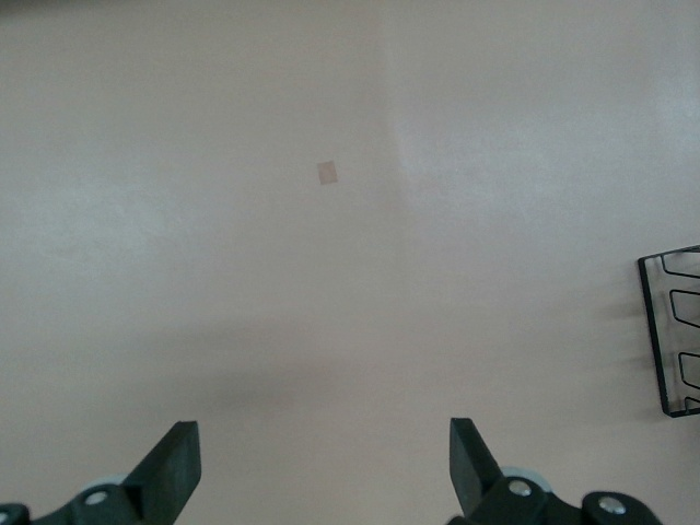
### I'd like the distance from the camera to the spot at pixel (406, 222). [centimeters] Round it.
around 58 cm

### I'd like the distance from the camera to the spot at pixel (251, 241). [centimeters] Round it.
around 59 cm

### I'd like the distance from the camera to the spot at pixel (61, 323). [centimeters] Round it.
around 60 cm

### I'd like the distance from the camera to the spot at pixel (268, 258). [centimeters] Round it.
around 59 cm

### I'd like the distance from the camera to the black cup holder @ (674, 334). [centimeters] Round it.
around 58 cm

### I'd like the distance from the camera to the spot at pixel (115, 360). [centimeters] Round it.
around 60 cm

